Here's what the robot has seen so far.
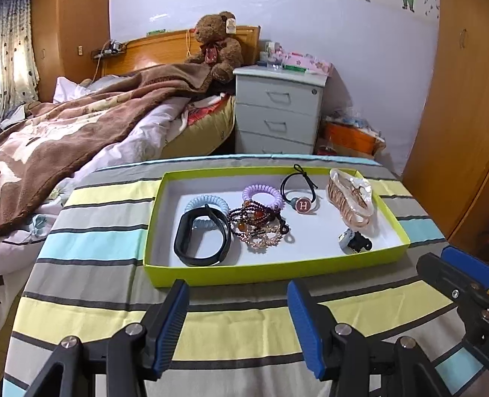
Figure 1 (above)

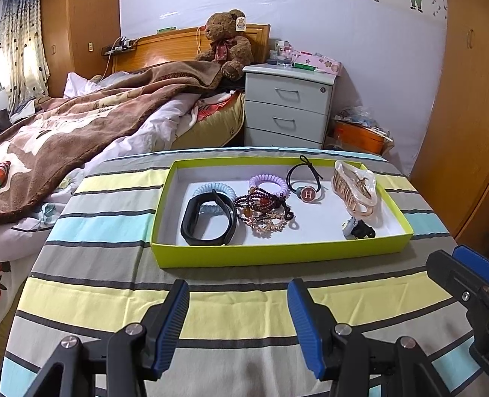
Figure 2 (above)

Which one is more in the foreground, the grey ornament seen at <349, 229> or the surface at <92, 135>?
grey ornament seen at <349, 229>
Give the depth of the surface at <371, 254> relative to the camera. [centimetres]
21.9
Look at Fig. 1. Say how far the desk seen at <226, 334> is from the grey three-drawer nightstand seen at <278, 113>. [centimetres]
96.6
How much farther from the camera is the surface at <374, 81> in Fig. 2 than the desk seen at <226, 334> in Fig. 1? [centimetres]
92.0
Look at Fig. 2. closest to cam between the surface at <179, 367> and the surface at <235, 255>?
surface at <179, 367>
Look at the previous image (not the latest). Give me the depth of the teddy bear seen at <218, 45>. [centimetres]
100.9
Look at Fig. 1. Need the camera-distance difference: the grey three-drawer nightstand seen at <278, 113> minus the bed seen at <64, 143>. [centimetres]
42.9
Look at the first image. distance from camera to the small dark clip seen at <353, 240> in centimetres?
22.5
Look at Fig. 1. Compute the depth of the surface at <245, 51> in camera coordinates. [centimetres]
117.9
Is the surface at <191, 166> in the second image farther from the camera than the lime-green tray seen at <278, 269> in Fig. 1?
Yes
